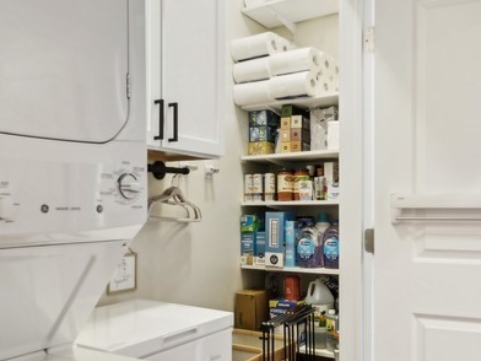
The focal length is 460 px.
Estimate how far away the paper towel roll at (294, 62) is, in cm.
243.4
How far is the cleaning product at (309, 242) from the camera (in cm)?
249.8
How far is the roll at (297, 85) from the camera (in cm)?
243.9
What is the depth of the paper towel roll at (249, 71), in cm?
259.8
